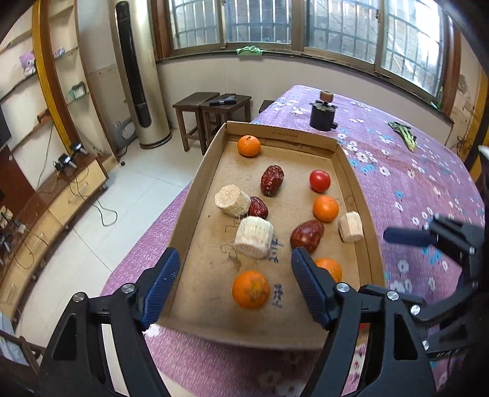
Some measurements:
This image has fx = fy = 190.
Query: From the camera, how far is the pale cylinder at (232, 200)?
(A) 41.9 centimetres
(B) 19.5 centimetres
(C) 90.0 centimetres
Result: (B) 19.5 centimetres
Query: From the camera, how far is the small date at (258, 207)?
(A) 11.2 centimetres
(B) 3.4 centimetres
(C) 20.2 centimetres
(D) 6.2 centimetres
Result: (C) 20.2 centimetres
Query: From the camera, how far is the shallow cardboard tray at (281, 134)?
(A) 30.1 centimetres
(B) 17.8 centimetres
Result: (A) 30.1 centimetres
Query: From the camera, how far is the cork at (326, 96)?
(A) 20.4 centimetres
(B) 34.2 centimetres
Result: (B) 34.2 centimetres
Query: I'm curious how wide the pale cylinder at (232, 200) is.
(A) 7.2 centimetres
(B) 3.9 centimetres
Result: (B) 3.9 centimetres
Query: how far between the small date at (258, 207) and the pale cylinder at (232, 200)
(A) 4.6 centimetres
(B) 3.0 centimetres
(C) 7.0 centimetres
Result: (B) 3.0 centimetres
